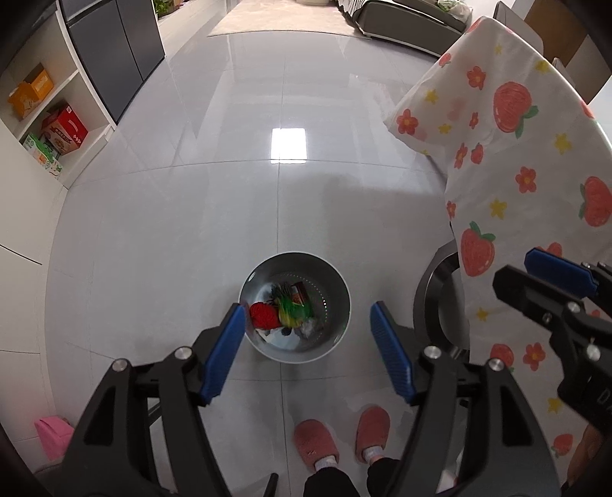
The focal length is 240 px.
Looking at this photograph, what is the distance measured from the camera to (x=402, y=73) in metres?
1.23

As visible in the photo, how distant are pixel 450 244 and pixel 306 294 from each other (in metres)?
0.56

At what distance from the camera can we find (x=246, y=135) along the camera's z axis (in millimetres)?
896

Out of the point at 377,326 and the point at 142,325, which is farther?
the point at 142,325

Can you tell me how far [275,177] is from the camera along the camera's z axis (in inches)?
33.09

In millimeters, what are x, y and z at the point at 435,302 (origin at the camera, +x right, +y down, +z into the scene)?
(414, 178, 669)

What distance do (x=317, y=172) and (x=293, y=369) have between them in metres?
0.70

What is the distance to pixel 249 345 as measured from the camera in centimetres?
65.7

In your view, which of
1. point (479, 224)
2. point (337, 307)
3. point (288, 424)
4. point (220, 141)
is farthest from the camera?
point (220, 141)

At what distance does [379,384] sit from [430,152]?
2.266 feet

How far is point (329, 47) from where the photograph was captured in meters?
1.25

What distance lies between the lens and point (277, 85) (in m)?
1.03

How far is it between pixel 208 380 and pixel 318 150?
949 millimetres

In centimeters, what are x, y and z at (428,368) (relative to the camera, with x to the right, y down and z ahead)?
(4.4, 4.4, 6.9)

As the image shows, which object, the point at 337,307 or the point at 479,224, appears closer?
the point at 479,224

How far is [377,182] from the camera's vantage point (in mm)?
879

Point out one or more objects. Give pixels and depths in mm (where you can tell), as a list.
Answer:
- bin [329, 275]
- glossy floor [191, 229]: 745 mm

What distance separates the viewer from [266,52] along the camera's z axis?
116.2 centimetres
